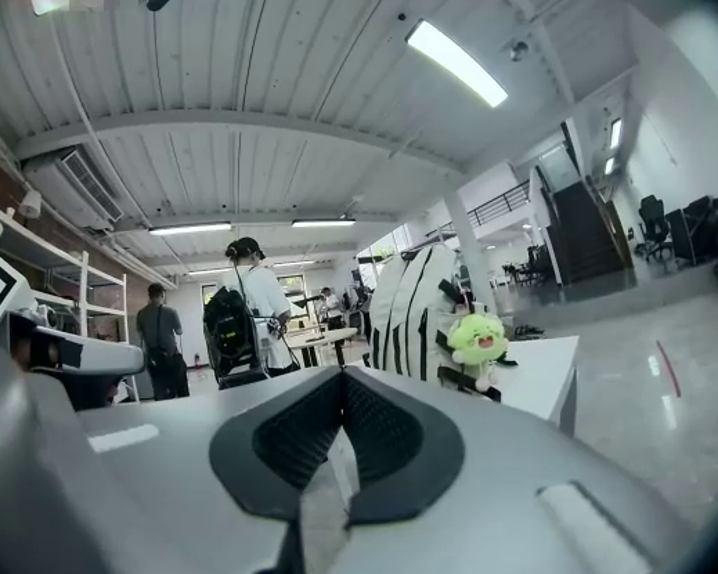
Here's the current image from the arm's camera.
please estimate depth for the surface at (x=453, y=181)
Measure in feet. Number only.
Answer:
10.7
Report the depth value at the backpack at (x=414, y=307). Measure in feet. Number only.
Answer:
1.7
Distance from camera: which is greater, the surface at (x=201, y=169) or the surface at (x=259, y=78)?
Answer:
surface at (x=201, y=169)
